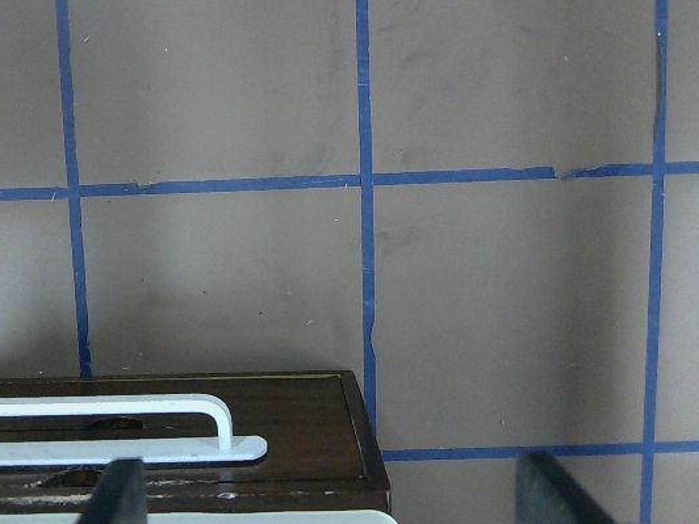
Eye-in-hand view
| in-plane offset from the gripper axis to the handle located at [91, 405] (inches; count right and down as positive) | -5.1, 2.4 |
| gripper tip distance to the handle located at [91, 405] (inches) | 9.8 |
